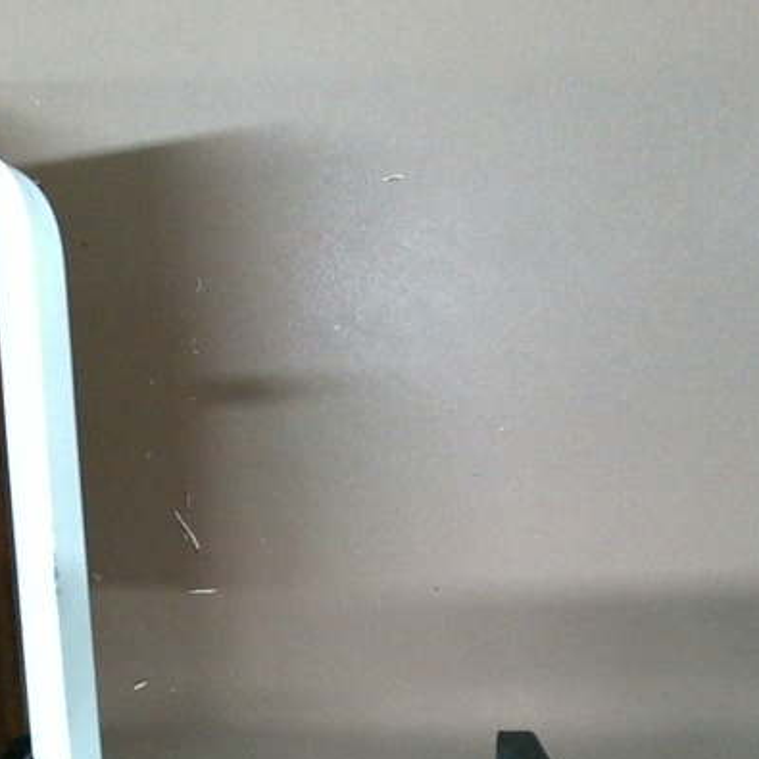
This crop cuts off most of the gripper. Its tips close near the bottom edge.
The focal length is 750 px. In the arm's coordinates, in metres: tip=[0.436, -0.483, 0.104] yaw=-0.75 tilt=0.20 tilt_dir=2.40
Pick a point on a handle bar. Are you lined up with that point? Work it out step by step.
Handle bar: pixel (52, 540)
Going straight down, the gripper lands at: (359, 610)
Error right in the picture ≈ -0.029 m
Error up in the picture ≈ 0.053 m
Picture right, in the arm's axes = (cos(yaw), sin(yaw)) = (cos(-0.75), sin(-0.75)) = (0.732, -0.682)
Picture up, in the arm's axes = (-sin(yaw), cos(yaw)) = (0.682, 0.732)
Move = error right * picture right + error up * picture up = -0.029 * (0.732, -0.682) + 0.053 * (0.682, 0.732) = (0.015, 0.059) m
Target = tip + move = (0.436, -0.483) + (0.015, 0.059) = (0.451, -0.424) m
Distance to move = sqrt(0.015^2 + 0.059^2) = 0.061 m
Lined up (within 0.02 m)? 0.061 >= 0.02, so no
